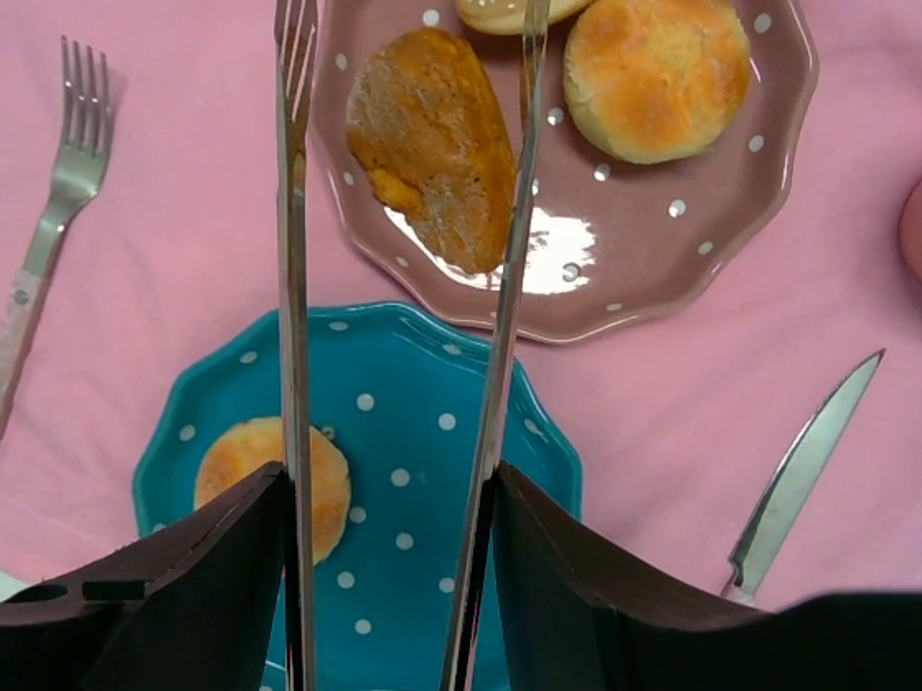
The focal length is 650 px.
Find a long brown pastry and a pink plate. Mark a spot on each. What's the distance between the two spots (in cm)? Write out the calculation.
Long brown pastry: at (426, 141), depth ≈ 24.8 cm
Pink plate: at (715, 231), depth ≈ 26.1 cm
Offset in the image plane ≈ 12.2 cm
Depth offset = 26.1 − 24.8 = 1.3 cm
Total distance = √(offset in the image plane² + depth offset²) = √(12.2² + 1.3²) = 12.3 cm
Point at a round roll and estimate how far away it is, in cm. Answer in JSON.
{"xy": [657, 75], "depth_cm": 22.5}
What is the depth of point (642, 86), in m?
0.227
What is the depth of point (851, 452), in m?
0.278
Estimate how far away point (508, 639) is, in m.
0.123
